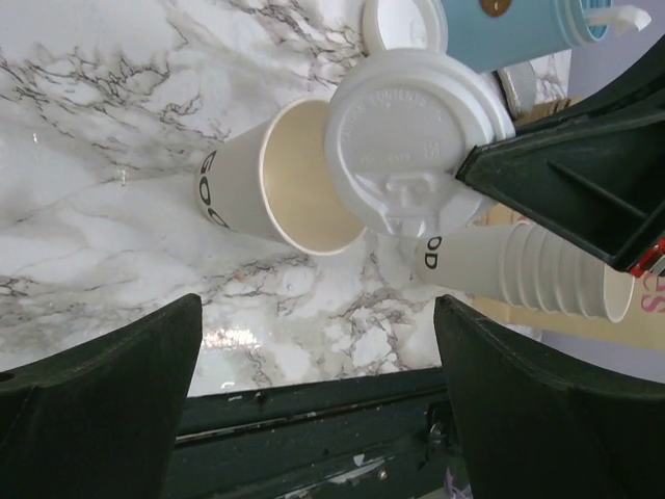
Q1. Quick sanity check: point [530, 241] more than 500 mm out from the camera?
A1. No.

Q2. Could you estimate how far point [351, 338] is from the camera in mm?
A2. I'd estimate 409 mm.

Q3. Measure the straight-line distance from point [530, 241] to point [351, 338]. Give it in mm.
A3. 191 mm or so.

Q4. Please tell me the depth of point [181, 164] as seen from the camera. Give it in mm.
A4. The depth is 284 mm.

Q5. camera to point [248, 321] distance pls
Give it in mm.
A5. The camera is 328 mm from point [248, 321].

